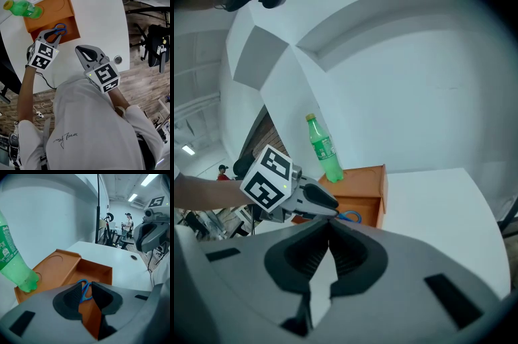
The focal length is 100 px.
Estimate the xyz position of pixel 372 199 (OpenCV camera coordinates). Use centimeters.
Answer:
(7.2, 7.4, 27.5)

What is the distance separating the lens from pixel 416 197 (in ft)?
0.900

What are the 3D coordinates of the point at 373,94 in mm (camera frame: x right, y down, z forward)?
(144, -373, 421)

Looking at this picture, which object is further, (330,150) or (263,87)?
(263,87)

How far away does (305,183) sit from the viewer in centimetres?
21.1

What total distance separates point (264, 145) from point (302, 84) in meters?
1.186

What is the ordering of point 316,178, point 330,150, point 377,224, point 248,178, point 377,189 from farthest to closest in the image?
1. point 316,178
2. point 330,150
3. point 377,189
4. point 377,224
5. point 248,178

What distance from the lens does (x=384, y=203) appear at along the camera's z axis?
0.251 metres

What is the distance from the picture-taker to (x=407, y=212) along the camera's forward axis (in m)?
0.247

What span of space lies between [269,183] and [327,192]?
148 mm

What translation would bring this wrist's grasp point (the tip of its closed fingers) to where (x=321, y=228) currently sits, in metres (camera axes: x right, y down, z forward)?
(0.002, 0.006, -0.014)

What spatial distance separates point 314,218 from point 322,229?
111 millimetres

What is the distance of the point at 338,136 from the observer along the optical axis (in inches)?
18.85

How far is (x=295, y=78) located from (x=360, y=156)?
0.550m

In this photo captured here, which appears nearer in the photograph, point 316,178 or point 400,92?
point 400,92

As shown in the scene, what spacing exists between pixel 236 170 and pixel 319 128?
3.409 feet

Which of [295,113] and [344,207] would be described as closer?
[344,207]

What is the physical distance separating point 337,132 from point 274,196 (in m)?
0.427

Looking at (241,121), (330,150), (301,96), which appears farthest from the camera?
(241,121)

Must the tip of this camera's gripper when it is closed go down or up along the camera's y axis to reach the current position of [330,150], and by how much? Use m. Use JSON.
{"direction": "up", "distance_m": 0.118}

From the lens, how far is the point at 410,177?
35.4 cm

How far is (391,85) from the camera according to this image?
1.207 feet

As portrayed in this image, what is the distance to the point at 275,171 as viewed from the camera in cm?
12.4

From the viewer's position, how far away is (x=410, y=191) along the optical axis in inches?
11.91

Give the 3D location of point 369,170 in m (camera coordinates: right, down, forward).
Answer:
(0.083, -0.006, 0.354)

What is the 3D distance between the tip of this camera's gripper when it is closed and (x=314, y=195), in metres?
0.134

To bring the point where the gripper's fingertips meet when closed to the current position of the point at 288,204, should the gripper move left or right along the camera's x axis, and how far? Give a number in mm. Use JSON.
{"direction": "left", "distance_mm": 68}
